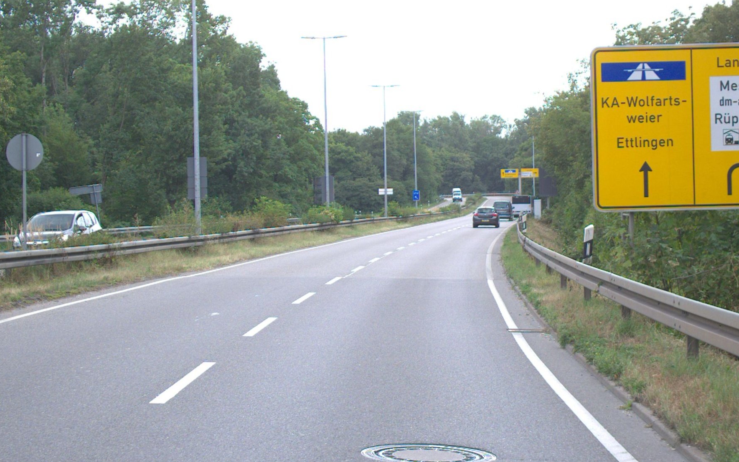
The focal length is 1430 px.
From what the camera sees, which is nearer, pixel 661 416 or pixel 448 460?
pixel 448 460

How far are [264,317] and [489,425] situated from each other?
1024 centimetres

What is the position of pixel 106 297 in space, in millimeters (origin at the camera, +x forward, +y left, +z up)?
(24326, 4471, -1127)

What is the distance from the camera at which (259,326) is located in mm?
18907

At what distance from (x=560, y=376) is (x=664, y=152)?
6.69 metres

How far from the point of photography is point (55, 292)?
23.8 metres

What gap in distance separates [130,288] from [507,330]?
10098 millimetres

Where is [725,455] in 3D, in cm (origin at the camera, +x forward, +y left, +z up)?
(846, -210, -131)

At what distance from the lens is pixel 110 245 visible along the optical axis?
3216 centimetres

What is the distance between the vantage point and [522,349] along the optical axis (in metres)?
16.6

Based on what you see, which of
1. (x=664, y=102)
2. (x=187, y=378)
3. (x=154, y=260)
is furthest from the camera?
(x=154, y=260)

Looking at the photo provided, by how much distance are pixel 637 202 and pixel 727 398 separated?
9.47 meters

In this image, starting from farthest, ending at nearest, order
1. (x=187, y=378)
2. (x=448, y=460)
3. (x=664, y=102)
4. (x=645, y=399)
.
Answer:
(x=664, y=102) → (x=187, y=378) → (x=645, y=399) → (x=448, y=460)

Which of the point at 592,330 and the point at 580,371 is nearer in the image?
the point at 580,371

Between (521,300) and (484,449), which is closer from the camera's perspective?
(484,449)

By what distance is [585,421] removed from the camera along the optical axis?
10856 millimetres

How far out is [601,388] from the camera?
1294 cm

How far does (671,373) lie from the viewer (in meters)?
12.3

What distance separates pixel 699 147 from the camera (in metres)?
19.7

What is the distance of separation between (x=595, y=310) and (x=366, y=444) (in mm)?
10419

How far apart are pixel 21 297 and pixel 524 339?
846 cm

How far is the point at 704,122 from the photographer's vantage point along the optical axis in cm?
1970

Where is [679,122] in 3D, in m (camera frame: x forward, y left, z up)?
(19.73, -4.27, 1.48)
